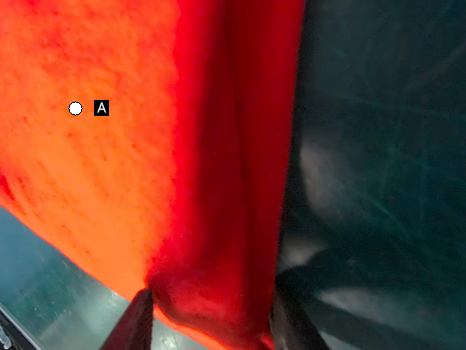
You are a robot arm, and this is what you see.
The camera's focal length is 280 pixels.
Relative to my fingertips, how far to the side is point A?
left: 3.8 cm
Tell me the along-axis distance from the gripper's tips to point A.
1.8 cm
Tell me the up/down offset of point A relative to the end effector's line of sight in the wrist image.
up: 6.1 cm
